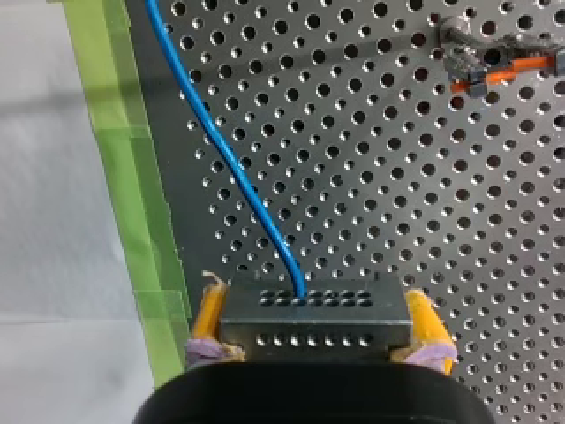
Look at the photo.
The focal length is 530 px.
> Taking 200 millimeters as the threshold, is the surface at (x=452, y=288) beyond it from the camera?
yes
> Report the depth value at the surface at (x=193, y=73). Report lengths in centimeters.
35.0
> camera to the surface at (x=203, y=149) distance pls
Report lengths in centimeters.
36.4
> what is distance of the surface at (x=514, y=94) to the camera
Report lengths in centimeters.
31.6
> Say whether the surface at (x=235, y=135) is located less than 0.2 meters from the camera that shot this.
no
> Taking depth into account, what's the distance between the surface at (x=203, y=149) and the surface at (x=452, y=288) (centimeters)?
20.1
